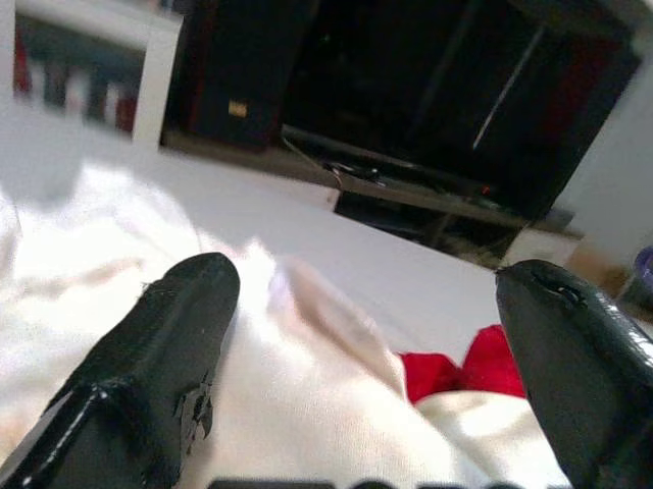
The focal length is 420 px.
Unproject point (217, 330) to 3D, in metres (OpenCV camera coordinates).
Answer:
(-0.024, 0.018, 0.088)

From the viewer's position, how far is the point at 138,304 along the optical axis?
0.242 ft

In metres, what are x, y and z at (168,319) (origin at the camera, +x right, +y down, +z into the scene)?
(-0.026, 0.012, 0.068)

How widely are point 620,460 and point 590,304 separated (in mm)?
24

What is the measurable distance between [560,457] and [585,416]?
0.014 m

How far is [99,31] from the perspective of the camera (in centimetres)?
93.4

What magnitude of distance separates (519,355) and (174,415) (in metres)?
0.073

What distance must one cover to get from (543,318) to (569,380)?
1.2 centimetres

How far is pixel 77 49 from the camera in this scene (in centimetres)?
96.1

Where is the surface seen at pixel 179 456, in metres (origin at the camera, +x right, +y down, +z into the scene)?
(-0.026, 0.036, 0.071)

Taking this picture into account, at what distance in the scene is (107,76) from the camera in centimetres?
101.0

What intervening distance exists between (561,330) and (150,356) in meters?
0.070

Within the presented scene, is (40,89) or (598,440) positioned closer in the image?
(598,440)

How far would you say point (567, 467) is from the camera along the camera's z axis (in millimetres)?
76

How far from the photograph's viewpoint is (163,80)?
100.4 cm

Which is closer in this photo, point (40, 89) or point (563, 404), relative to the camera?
point (563, 404)

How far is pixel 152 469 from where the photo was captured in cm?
6.4

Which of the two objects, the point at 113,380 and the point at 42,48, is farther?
the point at 42,48

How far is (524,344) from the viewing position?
3.55 inches

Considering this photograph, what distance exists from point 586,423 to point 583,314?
0.018 meters

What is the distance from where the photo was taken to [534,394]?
0.087 metres
